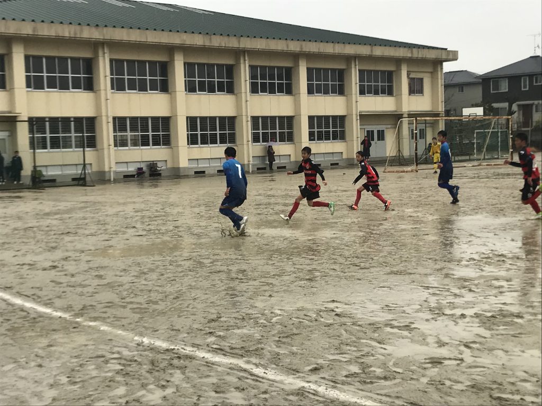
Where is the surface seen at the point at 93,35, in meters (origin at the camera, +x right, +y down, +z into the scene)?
(-8.61, -8.14, 35.19)

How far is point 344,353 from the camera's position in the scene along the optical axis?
552cm

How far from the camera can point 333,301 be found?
24.1 feet

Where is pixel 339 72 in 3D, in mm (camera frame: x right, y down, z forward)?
(4466, -8601, 47531)

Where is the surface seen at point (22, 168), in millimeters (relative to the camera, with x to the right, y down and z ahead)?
(-10561, -1473, 30766)

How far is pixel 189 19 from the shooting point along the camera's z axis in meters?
44.2

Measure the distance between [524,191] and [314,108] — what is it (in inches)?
1280

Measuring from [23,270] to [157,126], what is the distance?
98.4 feet

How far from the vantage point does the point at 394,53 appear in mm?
48000

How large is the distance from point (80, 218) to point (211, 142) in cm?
2457

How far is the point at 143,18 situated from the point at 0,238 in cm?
2971

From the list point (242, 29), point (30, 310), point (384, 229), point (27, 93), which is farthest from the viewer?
point (242, 29)

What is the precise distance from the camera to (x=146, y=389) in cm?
491

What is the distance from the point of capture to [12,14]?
35.5 metres

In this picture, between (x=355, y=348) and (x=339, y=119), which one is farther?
(x=339, y=119)

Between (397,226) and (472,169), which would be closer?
(397,226)

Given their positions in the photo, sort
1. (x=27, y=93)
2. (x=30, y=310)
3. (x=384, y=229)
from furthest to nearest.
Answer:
1. (x=27, y=93)
2. (x=384, y=229)
3. (x=30, y=310)

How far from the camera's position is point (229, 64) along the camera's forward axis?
137ft

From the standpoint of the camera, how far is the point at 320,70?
46.4 meters

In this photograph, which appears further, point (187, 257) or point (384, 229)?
point (384, 229)

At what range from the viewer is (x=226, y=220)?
15.6 metres

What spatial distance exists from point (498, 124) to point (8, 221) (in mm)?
35066

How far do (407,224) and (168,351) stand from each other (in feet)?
28.3
